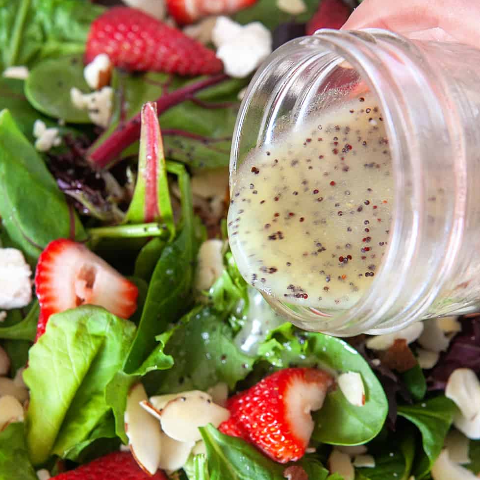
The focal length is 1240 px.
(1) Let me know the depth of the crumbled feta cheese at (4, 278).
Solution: It's roughly 0.30 m from the lens.
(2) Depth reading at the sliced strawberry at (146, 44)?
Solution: Around 0.33 m.
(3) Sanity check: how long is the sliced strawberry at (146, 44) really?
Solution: That's around 0.04 m.
